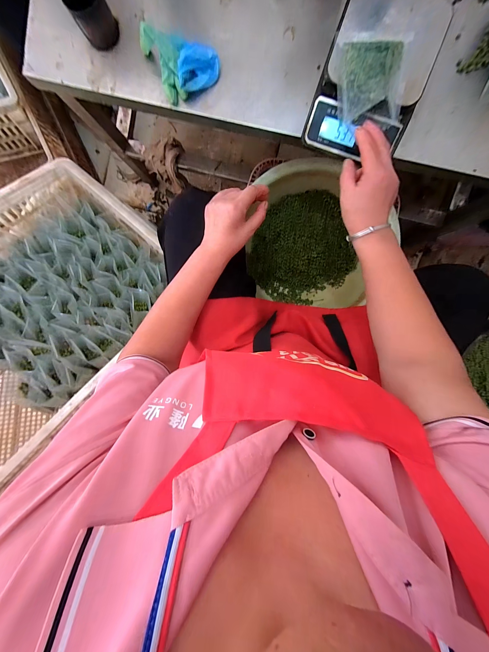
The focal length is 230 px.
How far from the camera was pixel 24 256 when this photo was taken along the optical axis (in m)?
0.528

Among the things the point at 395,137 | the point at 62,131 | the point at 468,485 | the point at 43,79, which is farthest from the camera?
the point at 62,131

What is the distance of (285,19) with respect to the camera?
14.96 inches

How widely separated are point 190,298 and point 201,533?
275mm

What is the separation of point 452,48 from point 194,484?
70.1 cm

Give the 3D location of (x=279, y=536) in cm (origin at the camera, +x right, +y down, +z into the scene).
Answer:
(2.3, 13.7, 14.8)

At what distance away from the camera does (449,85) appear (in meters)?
0.375

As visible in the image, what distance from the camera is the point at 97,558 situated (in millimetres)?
131

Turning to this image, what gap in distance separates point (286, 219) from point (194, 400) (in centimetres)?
53.4

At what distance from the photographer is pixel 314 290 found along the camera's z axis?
661 mm

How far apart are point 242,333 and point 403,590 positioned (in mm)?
345

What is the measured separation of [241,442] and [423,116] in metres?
0.577

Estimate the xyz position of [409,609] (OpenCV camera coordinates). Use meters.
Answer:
(0.082, 0.141, 0.113)

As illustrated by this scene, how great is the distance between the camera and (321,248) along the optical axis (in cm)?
60.6

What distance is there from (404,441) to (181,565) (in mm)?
184

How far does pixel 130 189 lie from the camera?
862 millimetres

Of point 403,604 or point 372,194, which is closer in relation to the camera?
point 403,604

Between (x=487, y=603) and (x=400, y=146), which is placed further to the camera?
(x=400, y=146)

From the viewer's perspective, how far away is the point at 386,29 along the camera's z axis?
32.4 centimetres

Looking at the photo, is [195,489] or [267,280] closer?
[195,489]

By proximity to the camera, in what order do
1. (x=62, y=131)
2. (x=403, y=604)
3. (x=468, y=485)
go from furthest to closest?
1. (x=62, y=131)
2. (x=468, y=485)
3. (x=403, y=604)

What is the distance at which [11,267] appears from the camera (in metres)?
0.493

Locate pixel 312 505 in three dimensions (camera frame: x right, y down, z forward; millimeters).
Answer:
(48, 127, 161)
